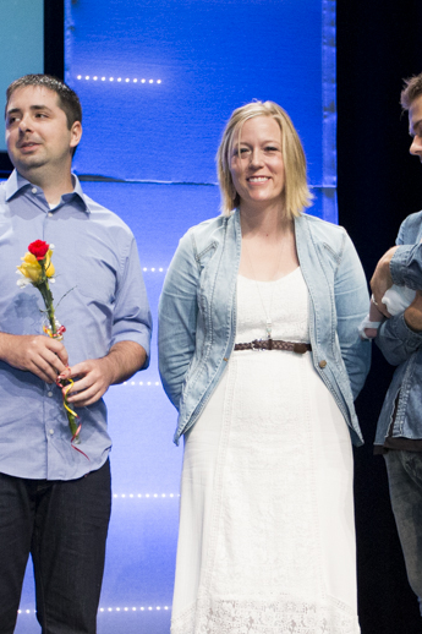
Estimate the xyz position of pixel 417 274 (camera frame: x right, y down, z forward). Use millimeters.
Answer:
(435, -88, 2266)

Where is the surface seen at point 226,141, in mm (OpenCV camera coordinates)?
(39, -422, 2624)

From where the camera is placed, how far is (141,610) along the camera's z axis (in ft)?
13.5

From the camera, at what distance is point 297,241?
2.59m

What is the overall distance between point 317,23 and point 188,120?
69 centimetres

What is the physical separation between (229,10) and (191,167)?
68 cm

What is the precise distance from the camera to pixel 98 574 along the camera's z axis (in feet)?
8.30

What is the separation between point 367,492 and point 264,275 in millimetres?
1895

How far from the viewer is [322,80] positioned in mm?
4478

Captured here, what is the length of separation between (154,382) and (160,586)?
795mm

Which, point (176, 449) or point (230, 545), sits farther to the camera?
point (176, 449)

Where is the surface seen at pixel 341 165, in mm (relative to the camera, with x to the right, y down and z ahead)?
(531, -610, 4395)

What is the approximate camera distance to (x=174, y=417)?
4.29m

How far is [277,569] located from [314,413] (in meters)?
0.36

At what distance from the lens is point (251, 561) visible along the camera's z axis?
237cm

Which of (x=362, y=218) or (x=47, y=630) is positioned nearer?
(x=47, y=630)

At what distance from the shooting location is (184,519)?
2477mm

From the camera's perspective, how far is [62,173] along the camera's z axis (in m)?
2.72

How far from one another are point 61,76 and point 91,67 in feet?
0.47

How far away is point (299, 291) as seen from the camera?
2.51m
